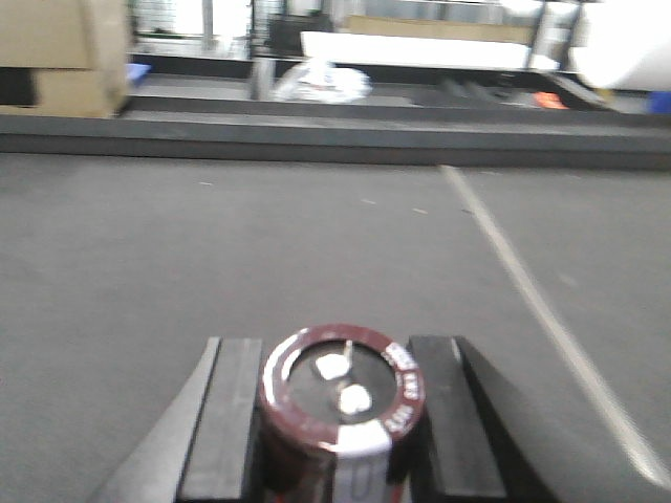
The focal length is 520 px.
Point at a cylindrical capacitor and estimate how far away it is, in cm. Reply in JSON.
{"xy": [341, 392], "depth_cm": 9.2}
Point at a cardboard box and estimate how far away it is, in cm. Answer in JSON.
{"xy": [70, 42], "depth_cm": 97.0}
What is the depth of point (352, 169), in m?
1.062
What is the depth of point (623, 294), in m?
0.744
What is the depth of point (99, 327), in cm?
62.8
